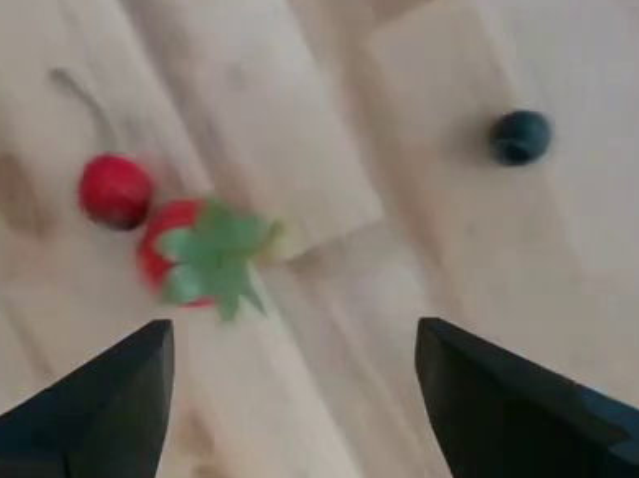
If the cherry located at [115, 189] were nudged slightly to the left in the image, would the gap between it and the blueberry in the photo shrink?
no

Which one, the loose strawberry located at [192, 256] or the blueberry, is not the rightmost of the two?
the loose strawberry

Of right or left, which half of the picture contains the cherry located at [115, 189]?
left

